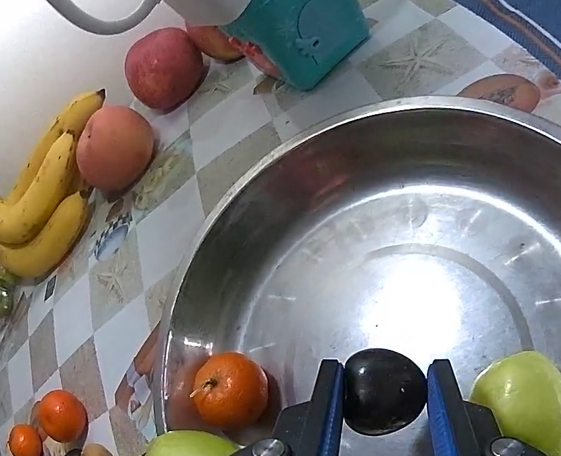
Question: Looking at this photo, what's the depth of pixel (443, 397)? In mm, please. Leave out the unit.
Answer: 90

Question: Length of the straight line joining the dark plum @ (383, 391) and pixel (488, 142)? In mm, please. Leave out the unit.
Answer: 116

Question: Estimate how far from the lens pixel (333, 408) is. In mm, please. Leave out the unit.
Answer: 94

Question: For the dark plum @ (383, 391) and pixel (142, 70), whose distance to the camera is larger?
Answer: pixel (142, 70)

Question: Which is the more faraway one, pixel (488, 142) or pixel (123, 199)?
Answer: pixel (123, 199)

Question: Find the depth of pixel (487, 156). In mm, please. Leave out the unit.
Answer: 164

Question: Quick one: depth of pixel (284, 311)? In mm, please. Leave out the unit.
Answer: 207

